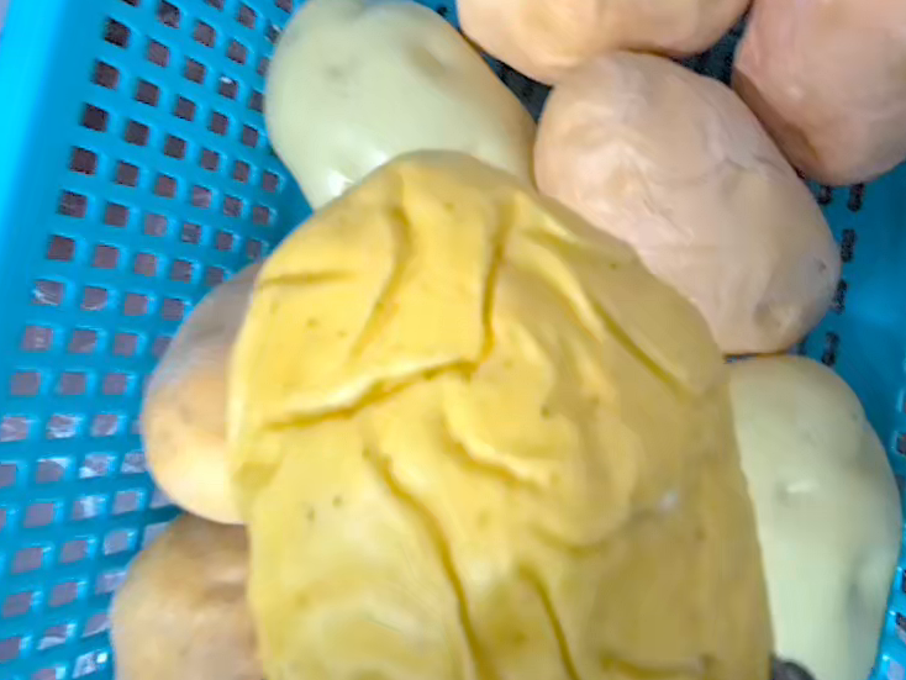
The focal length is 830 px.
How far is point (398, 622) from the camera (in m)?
0.07
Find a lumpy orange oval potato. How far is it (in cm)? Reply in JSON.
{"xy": [875, 11], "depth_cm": 20.8}
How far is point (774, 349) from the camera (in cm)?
22.4
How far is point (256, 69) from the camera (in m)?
0.26
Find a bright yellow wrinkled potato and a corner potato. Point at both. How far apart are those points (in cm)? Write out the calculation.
Bright yellow wrinkled potato: pixel (505, 592), depth ≈ 7.4 cm
Corner potato: pixel (662, 161), depth ≈ 20.7 cm
Offset across the image ≈ 5.7 cm
Depth offset = 20.7 - 7.4 = 13.3 cm
Straight-line distance = √(offset across the image² + depth offset²) = √(5.7² + 13.3²) = 14.5 cm
